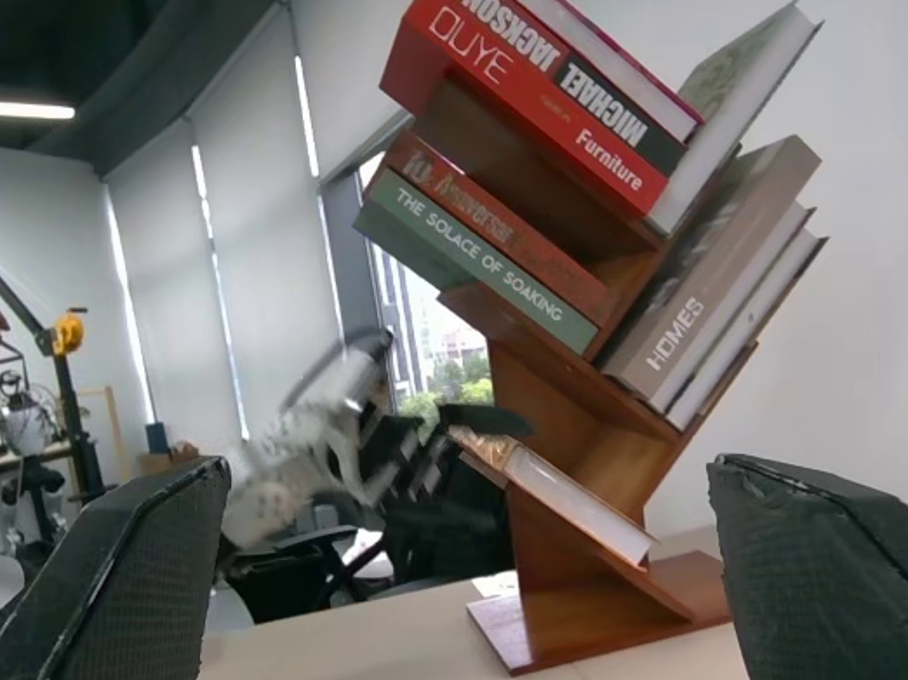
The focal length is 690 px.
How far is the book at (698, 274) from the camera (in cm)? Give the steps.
Real size ~ 22.8 cm
Edge pixels: (623, 383), (794, 137)
Size in pixels = sqrt((794 - 623)**2 + (383 - 137)**2) = 300 px
Depth = focal length * real size / size in pixels = 690 * 22.8 / 300 = 52.4 cm
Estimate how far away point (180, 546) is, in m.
0.082
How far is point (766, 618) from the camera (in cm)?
8.5
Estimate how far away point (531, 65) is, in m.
0.504
